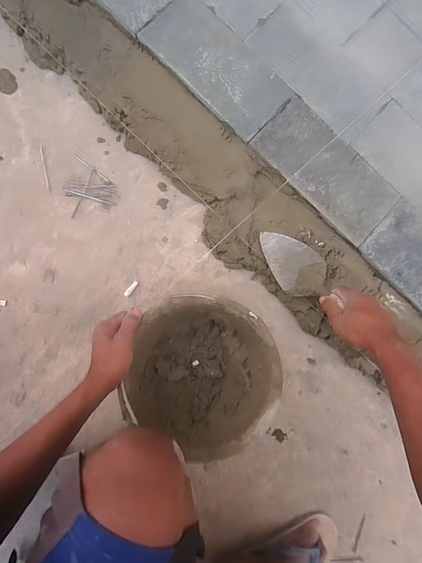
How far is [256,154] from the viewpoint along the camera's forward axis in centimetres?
62.8

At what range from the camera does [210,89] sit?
61.0cm

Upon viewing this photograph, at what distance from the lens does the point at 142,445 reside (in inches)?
11.08

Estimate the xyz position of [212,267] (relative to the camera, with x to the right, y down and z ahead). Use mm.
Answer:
(3, -29, 650)

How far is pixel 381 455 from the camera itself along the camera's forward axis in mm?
664

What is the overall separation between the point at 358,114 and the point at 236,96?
258 millimetres

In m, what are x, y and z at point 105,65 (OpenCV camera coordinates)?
(-0.210, -0.429, 0.612)

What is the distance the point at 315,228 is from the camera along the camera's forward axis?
631 millimetres

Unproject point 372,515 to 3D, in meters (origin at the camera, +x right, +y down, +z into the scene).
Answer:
(0.347, 0.505, 0.662)

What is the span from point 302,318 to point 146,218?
385 mm

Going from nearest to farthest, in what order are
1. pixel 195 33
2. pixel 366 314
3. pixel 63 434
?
1. pixel 63 434
2. pixel 366 314
3. pixel 195 33

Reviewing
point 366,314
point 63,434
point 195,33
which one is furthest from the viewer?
point 195,33

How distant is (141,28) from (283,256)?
1.730 feet

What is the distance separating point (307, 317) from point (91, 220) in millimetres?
485

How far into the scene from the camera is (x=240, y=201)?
0.622m

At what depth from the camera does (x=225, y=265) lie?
2.142 ft

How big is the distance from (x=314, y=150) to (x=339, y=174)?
0.229 ft

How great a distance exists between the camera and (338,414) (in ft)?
2.169

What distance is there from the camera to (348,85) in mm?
648

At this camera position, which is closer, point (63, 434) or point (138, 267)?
point (63, 434)

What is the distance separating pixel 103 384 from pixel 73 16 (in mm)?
712

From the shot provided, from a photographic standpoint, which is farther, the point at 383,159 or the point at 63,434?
the point at 383,159

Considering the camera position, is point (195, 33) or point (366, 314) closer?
point (366, 314)
